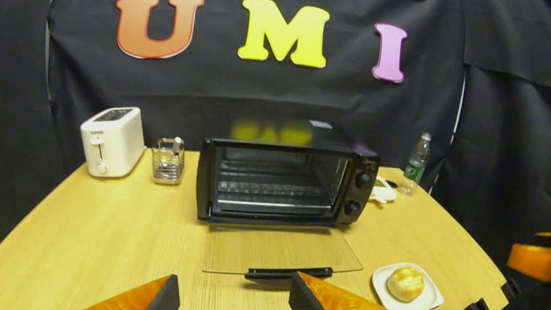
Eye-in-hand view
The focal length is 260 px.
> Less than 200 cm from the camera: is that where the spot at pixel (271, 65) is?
Yes
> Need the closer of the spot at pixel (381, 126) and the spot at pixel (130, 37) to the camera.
The spot at pixel (130, 37)
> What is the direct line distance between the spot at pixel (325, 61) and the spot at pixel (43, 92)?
99.5 cm
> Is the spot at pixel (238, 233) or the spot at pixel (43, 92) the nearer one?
The spot at pixel (238, 233)
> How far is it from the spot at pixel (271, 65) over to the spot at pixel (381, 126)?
50.7 cm
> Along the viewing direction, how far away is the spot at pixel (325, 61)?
86.8 cm
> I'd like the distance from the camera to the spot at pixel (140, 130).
64.4 cm
